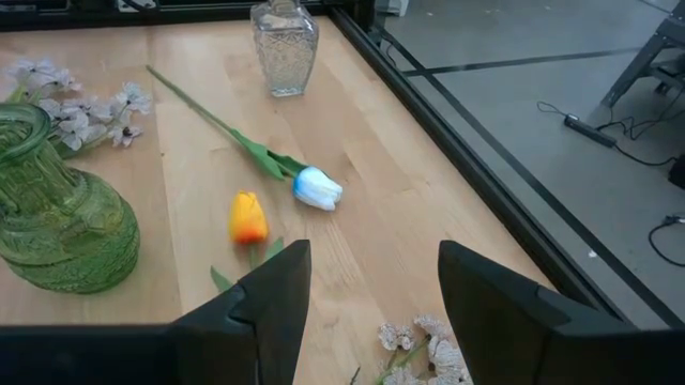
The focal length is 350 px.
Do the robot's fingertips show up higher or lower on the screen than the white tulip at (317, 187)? Lower
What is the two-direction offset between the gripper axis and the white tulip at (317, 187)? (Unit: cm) Left 3.5 centimeters, down 5.0 centimeters
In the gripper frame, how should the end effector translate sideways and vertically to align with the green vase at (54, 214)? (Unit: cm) Left 17.9 centimeters, down 2.5 centimeters
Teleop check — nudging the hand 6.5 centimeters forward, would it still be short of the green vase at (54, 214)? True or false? True
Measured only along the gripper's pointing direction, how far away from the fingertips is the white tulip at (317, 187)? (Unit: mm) 202 millimeters
